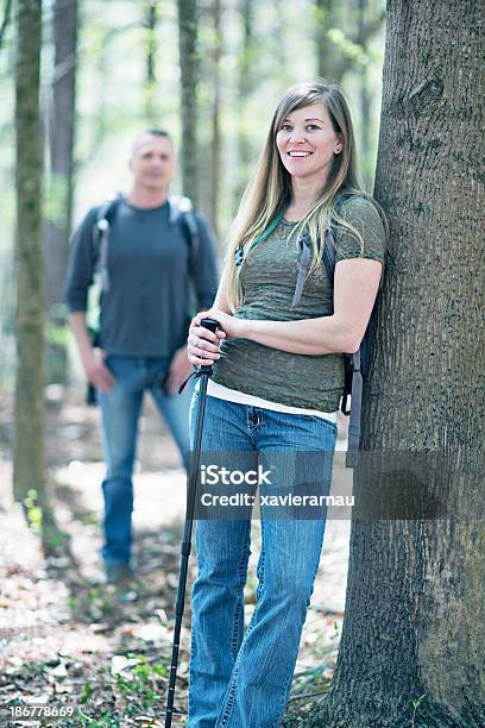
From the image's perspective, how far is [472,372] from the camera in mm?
6141

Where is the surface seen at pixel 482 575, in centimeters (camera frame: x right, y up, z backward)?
(89, -79, -621)

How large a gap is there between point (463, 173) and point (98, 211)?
5.51 metres

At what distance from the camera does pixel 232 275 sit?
21.5 feet

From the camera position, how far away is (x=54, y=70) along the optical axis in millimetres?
19969

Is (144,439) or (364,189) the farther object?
(144,439)

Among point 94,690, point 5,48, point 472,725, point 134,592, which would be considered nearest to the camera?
point 472,725

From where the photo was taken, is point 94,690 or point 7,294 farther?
point 7,294

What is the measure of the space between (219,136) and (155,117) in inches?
154

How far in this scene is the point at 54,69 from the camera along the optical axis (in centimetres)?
2091

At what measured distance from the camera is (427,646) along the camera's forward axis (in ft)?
20.2

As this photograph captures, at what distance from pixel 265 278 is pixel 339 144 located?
0.62 m

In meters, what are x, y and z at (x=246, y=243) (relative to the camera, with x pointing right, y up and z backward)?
(0.02, 0.47, -6.50)

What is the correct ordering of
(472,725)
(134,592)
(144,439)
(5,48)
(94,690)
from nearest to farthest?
(472,725) → (94,690) → (134,592) → (5,48) → (144,439)

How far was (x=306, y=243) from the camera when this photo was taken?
239 inches

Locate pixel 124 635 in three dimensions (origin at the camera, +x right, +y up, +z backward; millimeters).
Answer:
(-655, -1504, -9219)

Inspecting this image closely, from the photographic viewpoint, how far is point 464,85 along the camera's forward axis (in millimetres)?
6094

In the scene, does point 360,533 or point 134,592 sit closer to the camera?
point 360,533

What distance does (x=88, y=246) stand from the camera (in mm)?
11320

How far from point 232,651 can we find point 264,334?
1269 mm

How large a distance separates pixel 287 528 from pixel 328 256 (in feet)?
3.26

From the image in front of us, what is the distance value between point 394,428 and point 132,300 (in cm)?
517

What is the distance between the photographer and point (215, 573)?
20.5ft
